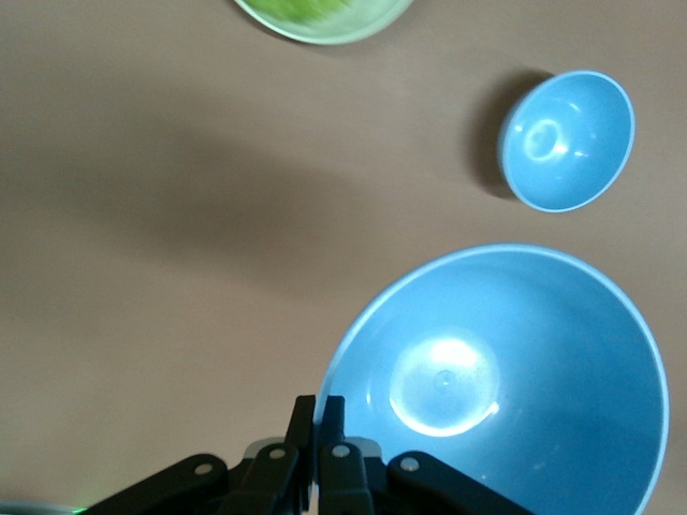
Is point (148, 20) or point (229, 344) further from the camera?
point (229, 344)

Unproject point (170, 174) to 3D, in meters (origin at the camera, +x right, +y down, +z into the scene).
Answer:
(-0.177, -0.088, 0.416)

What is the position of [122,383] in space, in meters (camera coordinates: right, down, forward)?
(-0.273, 0.148, 0.503)

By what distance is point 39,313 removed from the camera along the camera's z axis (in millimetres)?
454

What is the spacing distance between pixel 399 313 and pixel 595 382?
82mm

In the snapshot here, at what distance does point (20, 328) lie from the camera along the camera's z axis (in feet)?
1.502

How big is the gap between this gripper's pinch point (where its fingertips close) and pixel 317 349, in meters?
0.360

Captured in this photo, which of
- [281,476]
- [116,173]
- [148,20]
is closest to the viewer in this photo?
[281,476]

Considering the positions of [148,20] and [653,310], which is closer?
[148,20]

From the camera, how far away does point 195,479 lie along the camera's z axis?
0.342 feet

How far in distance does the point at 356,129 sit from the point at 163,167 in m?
0.197

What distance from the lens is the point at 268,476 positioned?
0.105 meters

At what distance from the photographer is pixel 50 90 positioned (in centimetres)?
37.4

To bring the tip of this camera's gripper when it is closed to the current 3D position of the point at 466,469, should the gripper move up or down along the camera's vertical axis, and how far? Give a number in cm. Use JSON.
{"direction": "down", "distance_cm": 3.0}

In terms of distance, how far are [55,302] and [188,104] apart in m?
0.263

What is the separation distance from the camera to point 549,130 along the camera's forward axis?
432 millimetres

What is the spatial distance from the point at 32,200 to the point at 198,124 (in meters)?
0.181

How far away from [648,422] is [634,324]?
39 mm

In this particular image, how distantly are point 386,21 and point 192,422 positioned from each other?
0.513m

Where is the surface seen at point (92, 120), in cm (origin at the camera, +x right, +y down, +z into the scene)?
(-23.9, -13.3, 38.8)

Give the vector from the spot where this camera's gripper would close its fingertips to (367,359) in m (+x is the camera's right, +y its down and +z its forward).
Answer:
(0.019, -0.022, 0.006)

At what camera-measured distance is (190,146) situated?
0.408m

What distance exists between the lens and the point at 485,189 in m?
0.468

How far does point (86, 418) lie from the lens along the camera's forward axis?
51.5 cm

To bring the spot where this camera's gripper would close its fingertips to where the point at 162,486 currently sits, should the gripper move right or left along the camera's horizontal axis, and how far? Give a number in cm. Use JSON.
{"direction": "left", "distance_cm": 3.5}

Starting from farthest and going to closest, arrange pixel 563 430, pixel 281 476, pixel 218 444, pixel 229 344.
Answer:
pixel 218 444 > pixel 229 344 > pixel 563 430 > pixel 281 476

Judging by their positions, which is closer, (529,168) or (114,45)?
(114,45)
